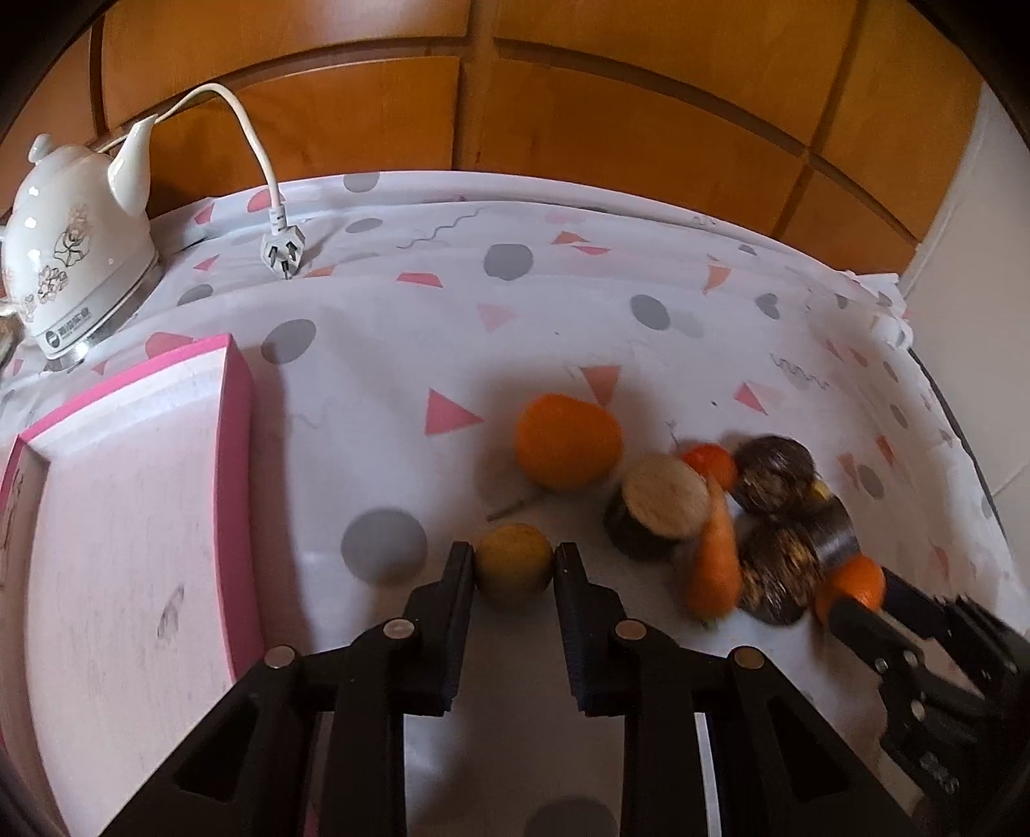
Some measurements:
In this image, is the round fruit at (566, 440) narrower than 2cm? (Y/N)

N

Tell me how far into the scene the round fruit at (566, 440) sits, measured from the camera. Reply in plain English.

Around 13.5cm.

